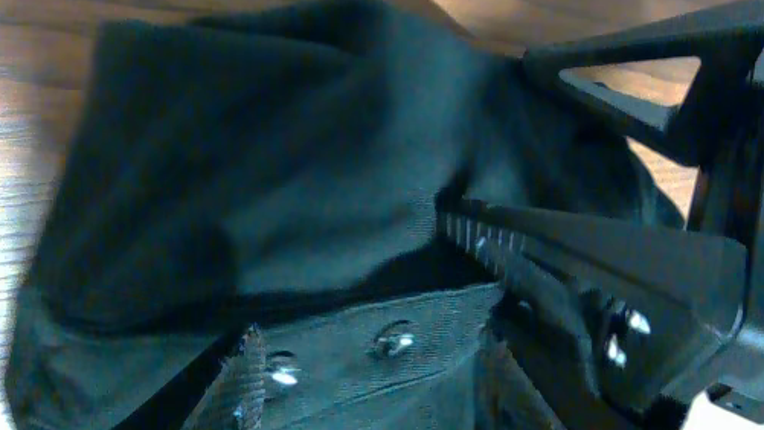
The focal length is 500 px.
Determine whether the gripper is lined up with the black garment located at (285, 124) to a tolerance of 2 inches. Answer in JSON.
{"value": true}
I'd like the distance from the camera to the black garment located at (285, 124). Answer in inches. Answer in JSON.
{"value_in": 6.2}
